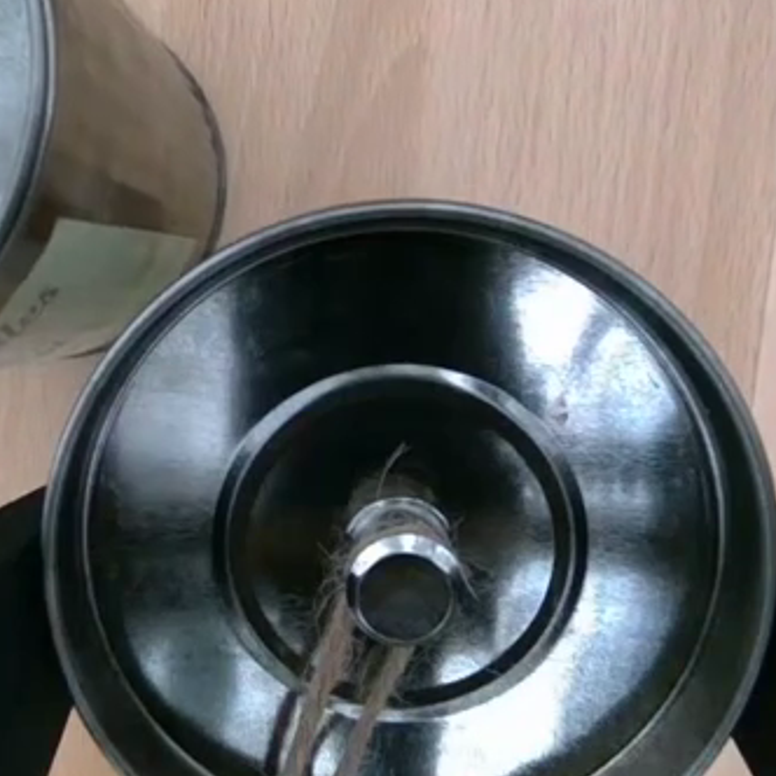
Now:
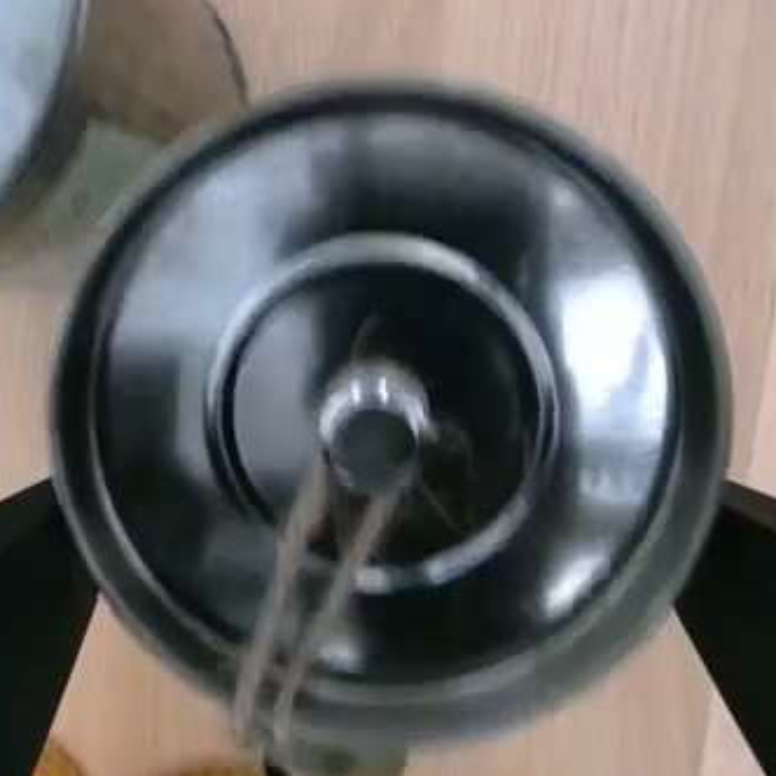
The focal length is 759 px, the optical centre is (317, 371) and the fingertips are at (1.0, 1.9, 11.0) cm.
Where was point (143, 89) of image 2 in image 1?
[116, 178]
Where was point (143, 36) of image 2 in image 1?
[114, 126]
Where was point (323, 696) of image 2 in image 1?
out of view
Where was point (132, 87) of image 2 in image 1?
[103, 178]
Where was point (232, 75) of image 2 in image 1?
[211, 145]
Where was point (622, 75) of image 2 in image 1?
[602, 139]
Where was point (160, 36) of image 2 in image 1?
[133, 116]
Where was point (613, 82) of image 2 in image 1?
[593, 145]
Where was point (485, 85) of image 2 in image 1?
[465, 148]
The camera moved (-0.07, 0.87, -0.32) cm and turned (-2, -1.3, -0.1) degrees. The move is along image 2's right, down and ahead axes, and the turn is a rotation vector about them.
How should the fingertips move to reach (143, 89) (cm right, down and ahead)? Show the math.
Match in image 1: (116, 178)
Lens distortion: small
Corrected for the turn = (116, 178) rotated by (2, 1.3, 0.1) degrees = (133, 150)
Parallax in y = 150 - 89 = 61 px
Pixels from centre = 150 - 371 = -221 px
Depth = (focal length * move down - pixels from centre * move ahead) / parallax = (759 * 0.87 - (-221) * (-0.32)) / 61 = (660.33 - 70.72) / 61 = 589.61 / 61 = 9.7 cm
Right of the camera = (x - centre x) * depth / focal length = (143 - 317) * 9.7 / 759 = -2.2 cm
Down from the camera = (y - centre y) * depth / focal length = (89 - 371) * 9.7 / 759 = -3.6 cm
Offset = (right, down, depth) - fingertips = (-2.2, -3.6, 9.7) - (1.0, 1.9, 11.0) = (-3.2, -5.5, -1.3) cm
If I closed now, would that point be between the fingertips? no
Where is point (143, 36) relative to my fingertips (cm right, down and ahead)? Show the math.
Match in image 1: (114, 126)
Lens distortion: small
Corrected for the turn = (114, 126) rotated by (2, 1.3, 0.1) degrees = (130, 98)
Parallax in y = 98 - 36 = 62 px
Pixels from centre = 98 - 371 = -273 px
Depth = (focal length * move down - pixels from centre * move ahead) / parallax = (759 * 0.87 - (-273) * (-0.32)) / 62 = (660.33 - 87.36) / 62 = 572.97 / 62 = 9.2 cm
Right of the camera = (x - centre x) * depth / focal length = (143 - 317) * 9.2 / 759 = -2.1 cm
Down from the camera = (y - centre y) * depth / focal length = (36 - 371) * 9.2 / 759 = -4.1 cm
Offset = (right, down, depth) - fingertips = (-2.1, -4.1, 9.2) - (1.0, 1.9, 11.0) = (-3.1, -6.0, -1.8) cm
If I closed now, would that point be between the fingertips? no
